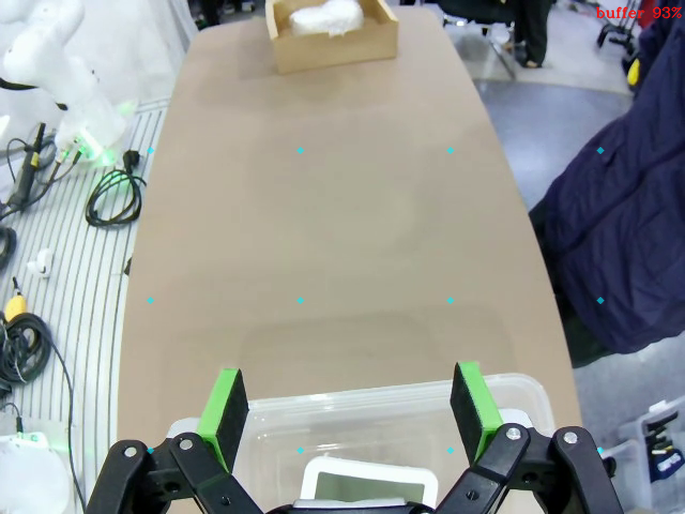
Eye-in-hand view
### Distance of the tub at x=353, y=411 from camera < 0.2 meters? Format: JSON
{"answer": false}

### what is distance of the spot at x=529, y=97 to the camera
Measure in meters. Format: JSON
{"answer_m": 1.957}

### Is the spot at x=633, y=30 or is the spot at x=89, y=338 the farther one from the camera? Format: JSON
{"answer": "spot at x=633, y=30"}

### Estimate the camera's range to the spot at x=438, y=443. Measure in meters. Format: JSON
{"answer_m": 0.411}

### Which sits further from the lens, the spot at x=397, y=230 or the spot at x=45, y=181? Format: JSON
{"answer": "spot at x=45, y=181"}

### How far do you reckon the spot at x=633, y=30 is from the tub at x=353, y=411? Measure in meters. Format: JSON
{"answer_m": 3.718}

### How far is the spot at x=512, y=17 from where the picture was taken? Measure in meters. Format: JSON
{"answer_m": 1.705}

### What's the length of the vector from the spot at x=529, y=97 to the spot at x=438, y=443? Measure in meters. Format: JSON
{"answer_m": 2.178}

